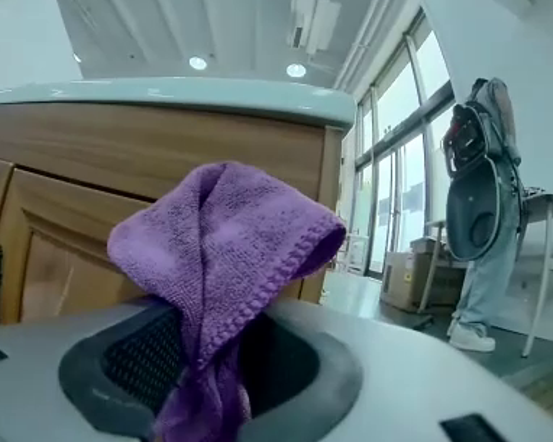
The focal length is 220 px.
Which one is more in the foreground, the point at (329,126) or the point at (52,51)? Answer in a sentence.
The point at (329,126) is in front.
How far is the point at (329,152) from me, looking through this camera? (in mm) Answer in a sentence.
The camera is 143 mm from the point at (329,152).
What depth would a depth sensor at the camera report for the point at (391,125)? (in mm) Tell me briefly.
Close to 3984 mm.
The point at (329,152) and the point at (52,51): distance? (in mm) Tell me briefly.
Straight line: 4931 mm.
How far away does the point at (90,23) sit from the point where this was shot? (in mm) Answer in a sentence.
The depth is 2988 mm.
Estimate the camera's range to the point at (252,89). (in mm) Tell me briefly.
136 mm.
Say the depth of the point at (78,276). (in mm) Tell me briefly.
Close to 121 mm.
